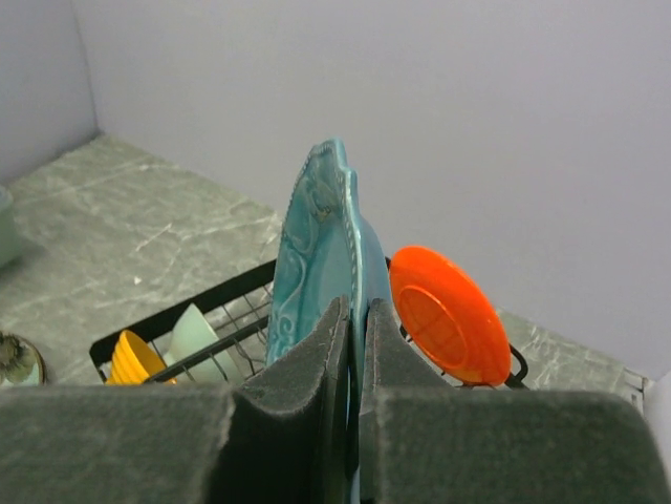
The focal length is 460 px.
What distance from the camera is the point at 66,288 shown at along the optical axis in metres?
0.71

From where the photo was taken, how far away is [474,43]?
0.57 meters

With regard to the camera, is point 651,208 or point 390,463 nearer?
point 390,463

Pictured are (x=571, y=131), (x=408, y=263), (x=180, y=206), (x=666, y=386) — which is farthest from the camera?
(x=180, y=206)

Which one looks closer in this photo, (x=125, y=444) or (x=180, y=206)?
(x=125, y=444)

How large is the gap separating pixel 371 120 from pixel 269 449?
69.6 cm

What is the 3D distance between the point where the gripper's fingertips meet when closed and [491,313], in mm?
231

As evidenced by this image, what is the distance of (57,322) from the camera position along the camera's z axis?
667 mm

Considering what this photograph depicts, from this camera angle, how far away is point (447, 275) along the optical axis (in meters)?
0.36

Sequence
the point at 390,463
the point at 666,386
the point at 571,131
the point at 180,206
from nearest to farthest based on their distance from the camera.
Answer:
the point at 390,463
the point at 571,131
the point at 666,386
the point at 180,206

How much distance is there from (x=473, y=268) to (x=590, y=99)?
1.085ft

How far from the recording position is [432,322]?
0.40m

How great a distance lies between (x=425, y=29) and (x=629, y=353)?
24.32 inches

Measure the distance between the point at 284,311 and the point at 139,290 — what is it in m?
0.52

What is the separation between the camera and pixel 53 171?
0.89 m

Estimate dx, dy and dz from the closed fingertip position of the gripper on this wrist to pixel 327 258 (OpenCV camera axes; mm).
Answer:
(-12, -14, 90)

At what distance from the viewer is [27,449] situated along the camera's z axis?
0.03m

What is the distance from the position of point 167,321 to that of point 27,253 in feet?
0.95

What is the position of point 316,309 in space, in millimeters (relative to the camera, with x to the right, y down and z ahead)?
(-10, 32, 258)

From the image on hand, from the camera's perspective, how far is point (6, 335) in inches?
23.93

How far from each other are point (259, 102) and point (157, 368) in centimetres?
45.3

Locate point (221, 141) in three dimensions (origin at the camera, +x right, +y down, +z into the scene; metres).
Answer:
(-0.209, -0.206, 0.868)

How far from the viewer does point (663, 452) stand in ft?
2.07

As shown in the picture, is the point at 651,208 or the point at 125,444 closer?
the point at 125,444

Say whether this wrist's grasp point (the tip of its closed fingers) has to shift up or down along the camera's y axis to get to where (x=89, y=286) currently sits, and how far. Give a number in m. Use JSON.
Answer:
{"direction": "down", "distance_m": 0.033}

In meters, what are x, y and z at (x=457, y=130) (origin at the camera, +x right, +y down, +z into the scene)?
(0.179, -0.177, 0.648)

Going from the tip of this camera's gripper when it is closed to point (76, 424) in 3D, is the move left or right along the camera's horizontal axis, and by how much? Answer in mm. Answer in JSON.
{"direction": "left", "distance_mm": 27}
